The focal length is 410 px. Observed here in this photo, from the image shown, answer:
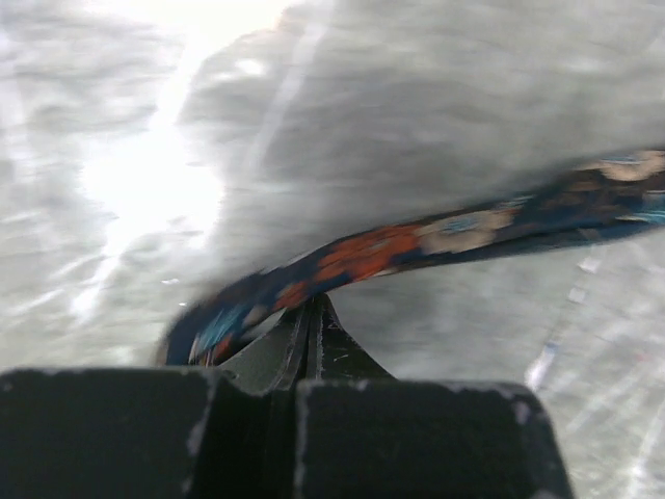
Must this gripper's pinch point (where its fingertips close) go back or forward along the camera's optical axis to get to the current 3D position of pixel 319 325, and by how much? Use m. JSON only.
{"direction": "back", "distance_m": 0.041}

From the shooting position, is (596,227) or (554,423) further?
(554,423)

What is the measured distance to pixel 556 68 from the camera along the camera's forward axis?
13.6 cm

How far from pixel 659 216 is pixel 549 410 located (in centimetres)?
10.3

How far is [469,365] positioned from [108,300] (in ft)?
0.498

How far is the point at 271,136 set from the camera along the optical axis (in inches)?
5.29

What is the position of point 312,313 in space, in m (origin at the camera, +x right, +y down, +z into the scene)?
(-0.006, 0.018, 0.119)

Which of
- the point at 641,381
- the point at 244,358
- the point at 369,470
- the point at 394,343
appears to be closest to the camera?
the point at 369,470

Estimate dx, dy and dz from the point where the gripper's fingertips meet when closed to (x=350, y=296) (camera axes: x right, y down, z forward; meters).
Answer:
(0.014, 0.000, 0.012)

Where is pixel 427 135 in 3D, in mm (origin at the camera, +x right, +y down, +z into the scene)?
(33, -40, 140)

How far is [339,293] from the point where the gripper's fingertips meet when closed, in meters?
0.014

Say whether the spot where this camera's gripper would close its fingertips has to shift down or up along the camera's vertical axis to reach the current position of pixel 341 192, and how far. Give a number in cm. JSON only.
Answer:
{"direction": "up", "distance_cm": 3.9}

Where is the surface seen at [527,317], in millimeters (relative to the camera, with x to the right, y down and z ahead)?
(85, 28, 175)

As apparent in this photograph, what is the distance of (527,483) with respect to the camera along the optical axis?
0.029 meters

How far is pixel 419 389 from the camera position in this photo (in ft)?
0.109

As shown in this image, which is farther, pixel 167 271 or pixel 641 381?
pixel 641 381

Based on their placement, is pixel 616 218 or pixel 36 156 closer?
pixel 36 156

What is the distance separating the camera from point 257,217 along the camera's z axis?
145mm

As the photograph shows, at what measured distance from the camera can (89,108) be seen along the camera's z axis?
0.125 meters

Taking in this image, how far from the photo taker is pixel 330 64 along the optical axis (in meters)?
0.128

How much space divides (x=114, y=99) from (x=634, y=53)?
0.171m

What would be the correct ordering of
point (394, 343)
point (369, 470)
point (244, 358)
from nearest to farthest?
point (369, 470), point (244, 358), point (394, 343)

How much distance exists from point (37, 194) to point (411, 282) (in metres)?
0.136

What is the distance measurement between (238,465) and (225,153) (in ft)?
0.357

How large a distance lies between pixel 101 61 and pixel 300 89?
60 mm

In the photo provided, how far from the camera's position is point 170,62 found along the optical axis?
4.83 inches

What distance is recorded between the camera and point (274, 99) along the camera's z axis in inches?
5.12
